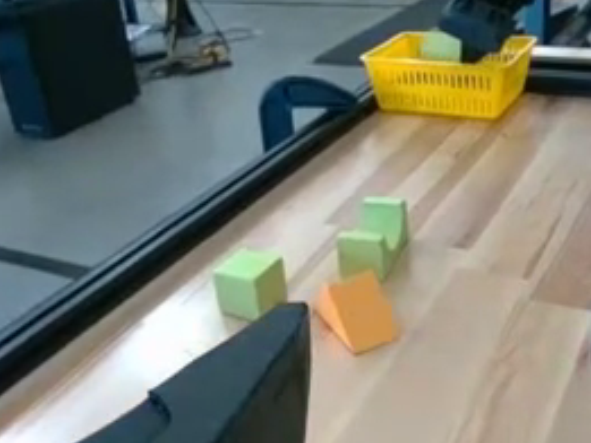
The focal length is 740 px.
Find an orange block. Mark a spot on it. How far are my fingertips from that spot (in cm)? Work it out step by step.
Where the fingertips would meet: pixel (465, 341), depth: about 11.0 cm
Orange block: pixel (354, 308), depth: about 40.2 cm
Forward = object depth - fingertip depth = 40.2 - 11.0 = 29.2 cm
Right of the fingertips: about -3.3 cm
Down from the fingertips: about 3.3 cm
Straight-line distance = sqrt(forward^2 + right^2 + down^2) = sqrt(29.2^2 + (-3.3)^2 + 3.3^2) = 29.6 cm
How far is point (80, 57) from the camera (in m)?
3.33
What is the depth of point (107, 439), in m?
0.07
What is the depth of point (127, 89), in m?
3.61
